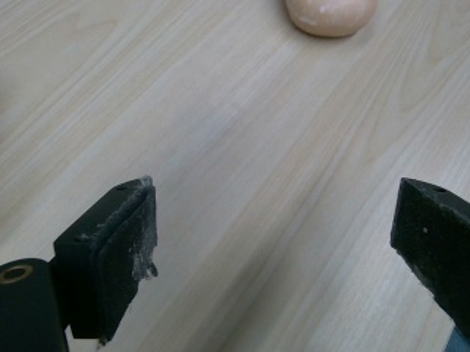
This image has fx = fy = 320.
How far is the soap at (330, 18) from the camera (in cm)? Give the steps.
Real span ≈ 4.6 cm
Endpoints: (291, 18), (370, 18)
Apparent span = 370 - 291 = 79 px
Depth = focal length * real span / apparent span = 320 * 4.6 / 79 = 18.6 cm
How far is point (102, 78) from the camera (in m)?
0.17
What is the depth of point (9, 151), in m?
0.15
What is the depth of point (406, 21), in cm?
19.9
